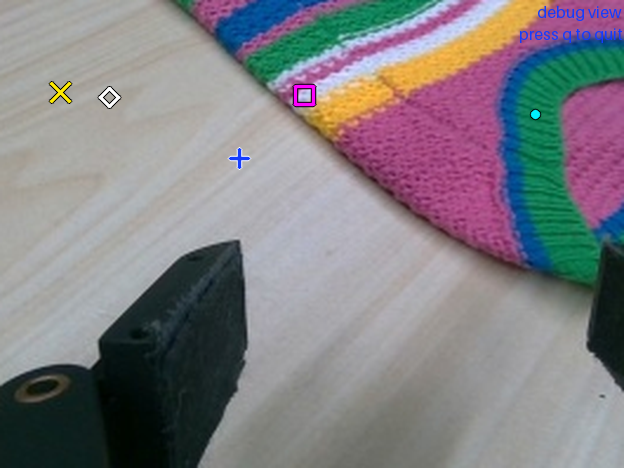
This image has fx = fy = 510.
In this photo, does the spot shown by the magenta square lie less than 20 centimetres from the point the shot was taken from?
yes
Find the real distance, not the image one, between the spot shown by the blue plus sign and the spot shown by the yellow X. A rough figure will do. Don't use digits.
six centimetres
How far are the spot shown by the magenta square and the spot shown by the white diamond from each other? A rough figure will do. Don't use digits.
six centimetres
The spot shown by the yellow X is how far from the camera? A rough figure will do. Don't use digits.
eighteen centimetres
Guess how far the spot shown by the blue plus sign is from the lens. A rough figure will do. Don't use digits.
seventeen centimetres
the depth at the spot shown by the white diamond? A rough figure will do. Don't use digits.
eighteen centimetres
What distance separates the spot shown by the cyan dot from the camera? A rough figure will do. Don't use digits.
seventeen centimetres
